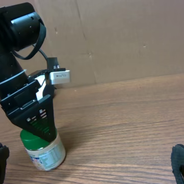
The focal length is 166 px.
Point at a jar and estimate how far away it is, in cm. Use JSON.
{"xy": [45, 151], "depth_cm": 30.1}
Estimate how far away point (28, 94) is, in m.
0.255
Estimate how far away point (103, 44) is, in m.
0.585
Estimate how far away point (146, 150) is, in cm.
31.4
